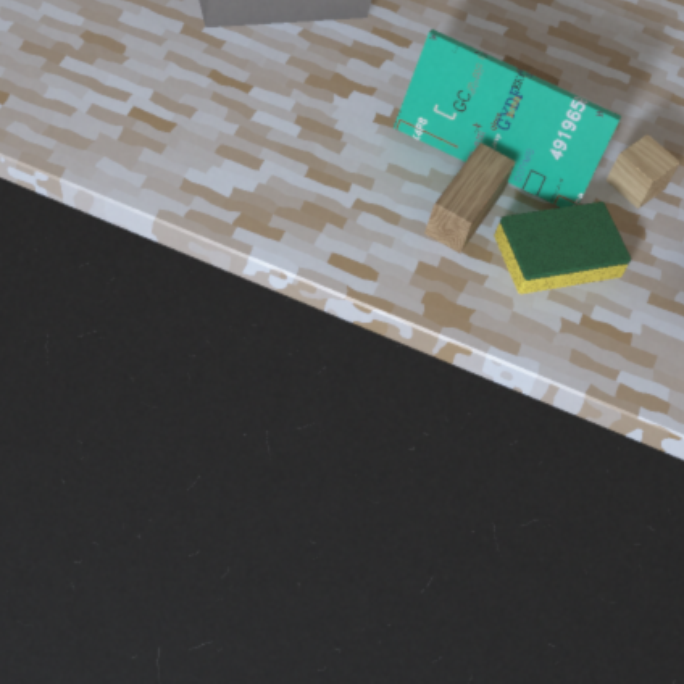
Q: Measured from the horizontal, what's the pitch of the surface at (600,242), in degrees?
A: about 0 deg
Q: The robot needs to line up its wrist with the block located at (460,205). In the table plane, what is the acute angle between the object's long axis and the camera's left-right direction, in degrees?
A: about 59 deg
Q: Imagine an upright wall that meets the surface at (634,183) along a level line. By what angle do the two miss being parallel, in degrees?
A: about 0 deg
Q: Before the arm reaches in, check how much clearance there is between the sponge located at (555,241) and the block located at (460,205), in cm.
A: about 1.4 cm
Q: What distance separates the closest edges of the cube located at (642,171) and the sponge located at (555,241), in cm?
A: about 4.0 cm
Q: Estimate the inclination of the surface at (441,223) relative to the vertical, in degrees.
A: about 0 deg
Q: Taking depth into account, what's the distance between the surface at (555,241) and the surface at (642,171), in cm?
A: about 10.5 cm
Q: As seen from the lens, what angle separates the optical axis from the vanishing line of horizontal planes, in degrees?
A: about 57 deg
